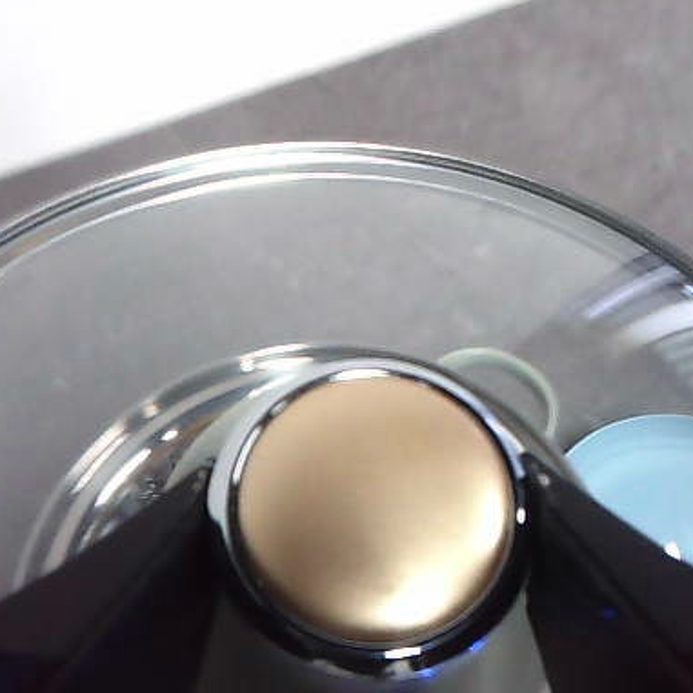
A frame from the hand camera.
I'm about to grab the round knob at (375,495). How wide is it? Answer in millimeters.
Answer: 35 mm
